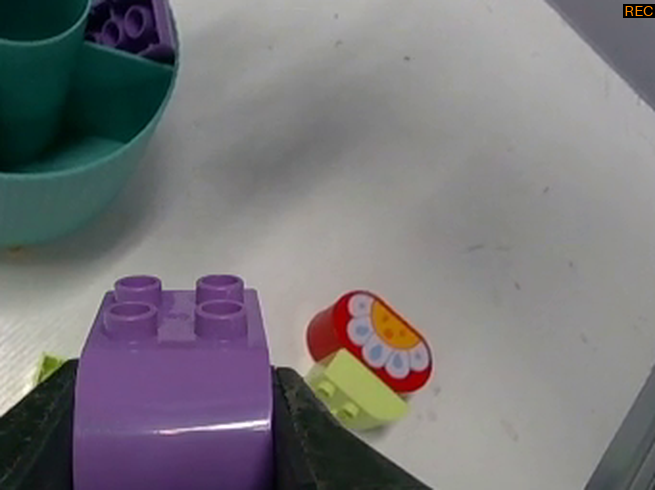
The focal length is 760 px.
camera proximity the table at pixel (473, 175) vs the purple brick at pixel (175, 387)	the purple brick
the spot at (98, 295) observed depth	37.1 cm
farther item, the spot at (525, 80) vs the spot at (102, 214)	the spot at (525, 80)
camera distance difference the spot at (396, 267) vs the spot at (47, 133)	12.1 cm
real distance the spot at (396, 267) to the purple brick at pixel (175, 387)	34.9 cm
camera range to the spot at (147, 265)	38.9 cm
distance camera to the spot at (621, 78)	63.9 cm
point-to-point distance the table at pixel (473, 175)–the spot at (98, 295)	26.8 cm
